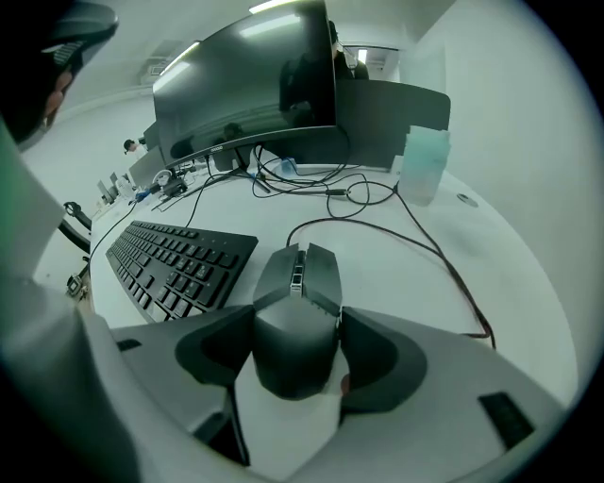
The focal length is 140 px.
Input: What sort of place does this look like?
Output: It looks like an office with white desks and computer equipment.
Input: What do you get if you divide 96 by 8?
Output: Dividing 96 by 8 gives 12.
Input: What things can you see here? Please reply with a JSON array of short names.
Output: ["monitor", "keyboard", "mouse", "cables", "translucent container", "desk", "gripper fingers", "desk divider"]
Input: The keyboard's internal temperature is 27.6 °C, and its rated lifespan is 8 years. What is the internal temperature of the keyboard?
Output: 27.6 °C
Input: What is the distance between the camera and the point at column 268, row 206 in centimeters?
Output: 25.5
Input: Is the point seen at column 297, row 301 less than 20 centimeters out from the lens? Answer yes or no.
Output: yes
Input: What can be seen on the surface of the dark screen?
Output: Reflections, including a bright strip of light
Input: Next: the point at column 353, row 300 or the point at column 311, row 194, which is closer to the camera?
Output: point at column 353, row 300
